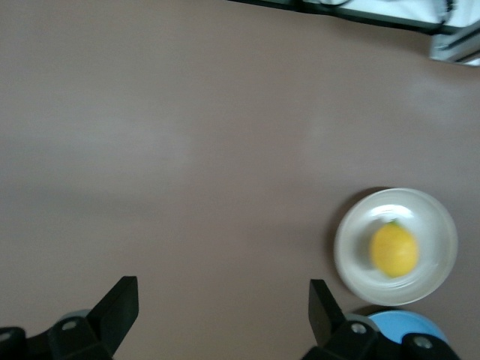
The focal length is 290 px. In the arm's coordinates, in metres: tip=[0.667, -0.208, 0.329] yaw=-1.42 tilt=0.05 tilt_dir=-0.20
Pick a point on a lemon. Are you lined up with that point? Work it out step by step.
Lemon: at (394, 250)
Going straight down, the gripper lands at: (233, 212)
Offset right in the picture ≈ 0.241 m
Offset up in the picture ≈ -0.055 m
Picture right, in the arm's axes = (cos(yaw), sin(yaw)) = (cos(-1.42), sin(-1.42)) = (0.150, -0.989)
Picture up, in the arm's axes = (-sin(yaw), cos(yaw)) = (0.989, 0.150)
Move = offset right · picture right + offset up · picture up = 0.241 · (0.150, -0.989) + (-0.055) · (0.989, 0.150) = (-0.018, -0.247) m
Target = tip + move = (0.667, -0.208) + (-0.018, -0.247) = (0.649, -0.455) m
Distance to move = √((-0.018)² + (-0.247)²) = 0.248 m
Lined up (within 0.02 m)? 0.248 ≥ 0.02, so no
